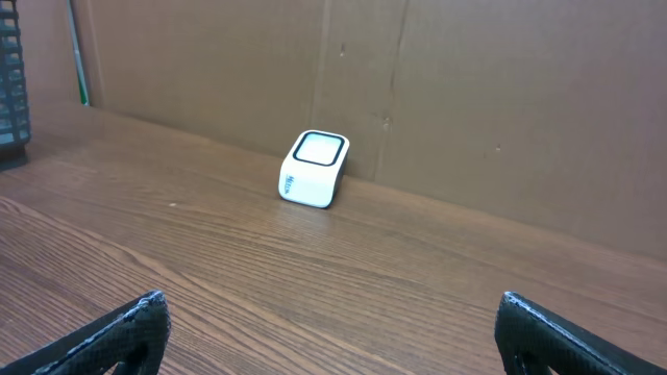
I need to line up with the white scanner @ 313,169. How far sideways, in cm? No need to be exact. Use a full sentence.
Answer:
In the left-right direction, the white scanner @ 313,169 is displaced from the claw by 3 cm to the left.
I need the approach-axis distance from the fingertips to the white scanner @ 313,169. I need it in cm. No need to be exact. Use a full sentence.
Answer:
Only counting the approach direction, the white scanner @ 313,169 is forward of the fingertip plane by 41 cm.
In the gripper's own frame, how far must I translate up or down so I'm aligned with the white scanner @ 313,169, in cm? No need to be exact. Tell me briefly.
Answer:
Move 12 cm down.
